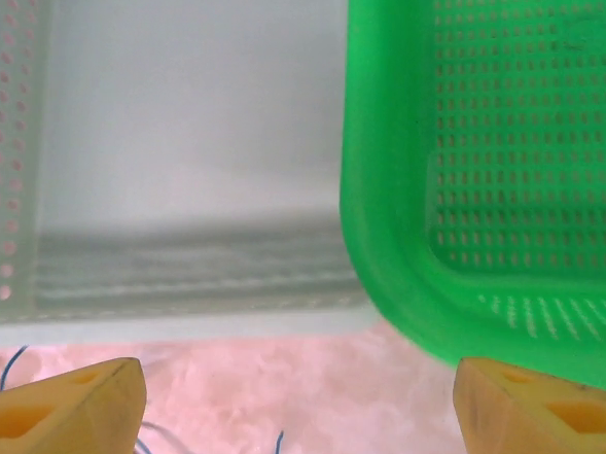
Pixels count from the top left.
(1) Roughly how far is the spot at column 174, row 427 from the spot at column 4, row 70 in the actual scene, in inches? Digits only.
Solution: 10.4
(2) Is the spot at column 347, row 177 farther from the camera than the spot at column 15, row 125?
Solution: No
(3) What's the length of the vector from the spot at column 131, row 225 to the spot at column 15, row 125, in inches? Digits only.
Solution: 4.4
